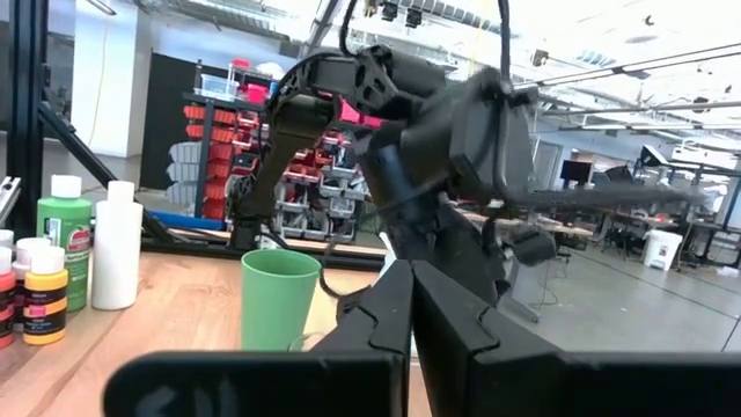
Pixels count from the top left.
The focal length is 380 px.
(1) So how long's the yellow bottle at <48, 277> (centimeters)?
Solution: The overall length of the yellow bottle at <48, 277> works out to 10.4 centimetres.
(2) Q: distance between the white cap at <65, 183> and the tall green bottle at <65, 210> (centimeters)?
Solution: In the real scene, the white cap at <65, 183> and the tall green bottle at <65, 210> are separated by 3.2 centimetres, point to point.
(3) Estimate depth: the white cap at <65, 183>. (in centimeters)
Solution: The camera depth at the white cap at <65, 183> is 43.8 centimetres.
(4) What's the distance to the yellow bottle at <48, 277> from the camera position (centimeters)?
Solution: From the lens, the yellow bottle at <48, 277> is about 38.5 centimetres away.
